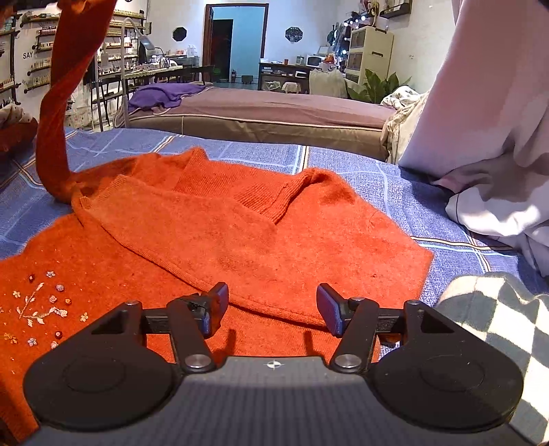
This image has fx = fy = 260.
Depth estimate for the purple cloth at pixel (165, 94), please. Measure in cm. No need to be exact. 86 centimetres
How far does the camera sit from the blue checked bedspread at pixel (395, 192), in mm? 385 millimetres
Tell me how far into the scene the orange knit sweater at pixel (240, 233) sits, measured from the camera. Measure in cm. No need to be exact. 27 centimetres
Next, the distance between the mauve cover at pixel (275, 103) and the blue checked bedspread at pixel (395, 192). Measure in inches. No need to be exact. 29 inches
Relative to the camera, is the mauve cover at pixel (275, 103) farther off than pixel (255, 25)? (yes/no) no
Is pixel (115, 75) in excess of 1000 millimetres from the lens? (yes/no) yes
